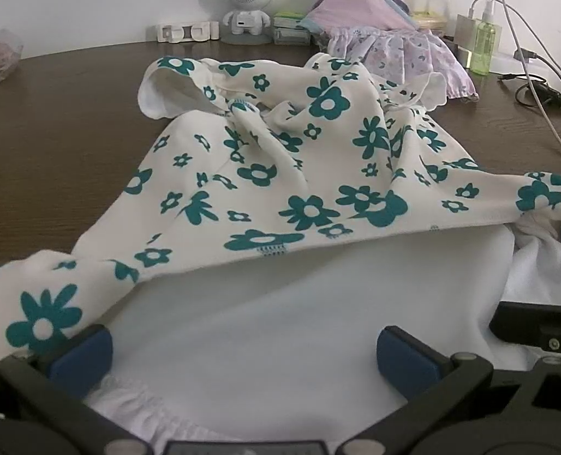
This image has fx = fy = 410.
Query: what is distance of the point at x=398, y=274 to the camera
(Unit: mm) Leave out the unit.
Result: 185
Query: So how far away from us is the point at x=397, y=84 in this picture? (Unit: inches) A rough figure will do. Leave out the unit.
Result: 17
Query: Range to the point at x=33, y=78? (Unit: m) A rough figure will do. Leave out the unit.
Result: 0.48
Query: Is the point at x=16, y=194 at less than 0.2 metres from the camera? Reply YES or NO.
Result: NO
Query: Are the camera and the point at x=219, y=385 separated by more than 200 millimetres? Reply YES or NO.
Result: NO
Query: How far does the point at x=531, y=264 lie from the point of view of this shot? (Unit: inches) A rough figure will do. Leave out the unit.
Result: 8
